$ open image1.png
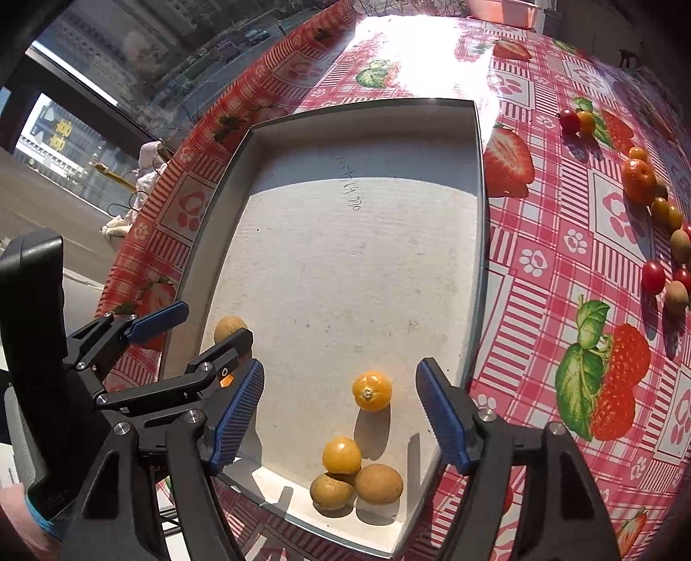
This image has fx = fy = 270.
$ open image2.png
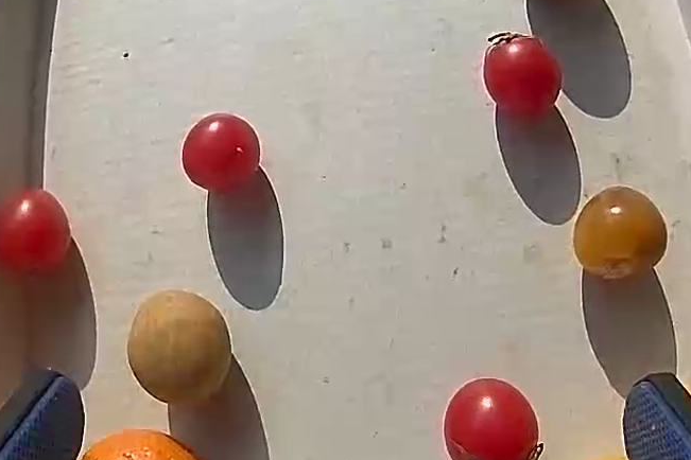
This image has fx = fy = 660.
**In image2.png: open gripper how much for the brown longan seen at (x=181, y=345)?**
26 millimeters

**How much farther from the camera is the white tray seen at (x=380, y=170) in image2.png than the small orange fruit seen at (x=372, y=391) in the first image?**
42 millimeters

